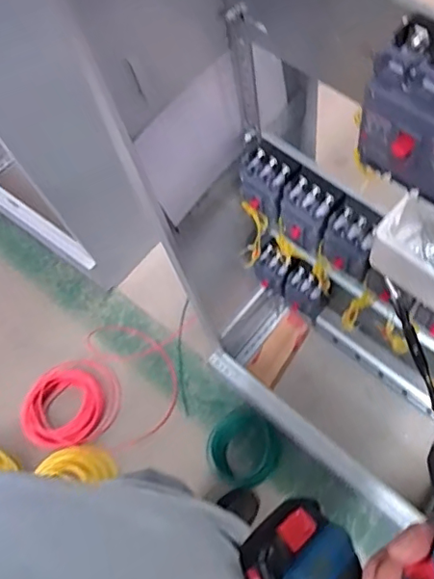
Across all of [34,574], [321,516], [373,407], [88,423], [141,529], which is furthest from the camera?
[88,423]

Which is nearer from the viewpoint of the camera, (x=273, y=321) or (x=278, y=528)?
(x=278, y=528)

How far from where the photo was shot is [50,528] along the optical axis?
330mm

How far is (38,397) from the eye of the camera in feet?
5.263

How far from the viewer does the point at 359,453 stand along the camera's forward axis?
4.671 ft

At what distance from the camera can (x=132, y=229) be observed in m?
1.683

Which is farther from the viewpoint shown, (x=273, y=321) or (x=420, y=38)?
(x=273, y=321)

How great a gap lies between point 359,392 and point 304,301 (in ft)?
1.636

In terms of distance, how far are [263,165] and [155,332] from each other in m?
1.038

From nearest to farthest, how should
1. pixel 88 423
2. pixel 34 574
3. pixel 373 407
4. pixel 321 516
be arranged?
pixel 34 574 → pixel 321 516 → pixel 373 407 → pixel 88 423

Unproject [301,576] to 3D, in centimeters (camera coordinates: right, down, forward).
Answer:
(6.4, 19.5, 40.0)

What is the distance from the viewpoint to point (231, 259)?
1.141m

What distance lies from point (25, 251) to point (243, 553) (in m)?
1.600

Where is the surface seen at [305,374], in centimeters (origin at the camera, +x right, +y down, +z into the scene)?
(26.8, 23.4, 157.4)

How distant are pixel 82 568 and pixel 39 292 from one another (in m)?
1.578

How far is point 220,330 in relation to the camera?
137.2 centimetres

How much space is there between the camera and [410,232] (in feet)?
2.297

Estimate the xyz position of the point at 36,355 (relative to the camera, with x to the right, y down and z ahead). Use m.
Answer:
(-0.513, 0.177, 1.761)

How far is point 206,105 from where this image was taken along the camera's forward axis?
2.583 ft

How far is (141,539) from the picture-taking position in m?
0.384

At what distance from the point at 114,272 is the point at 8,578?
1516 mm

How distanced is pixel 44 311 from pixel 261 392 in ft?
2.586

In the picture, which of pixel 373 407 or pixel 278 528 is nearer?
pixel 278 528
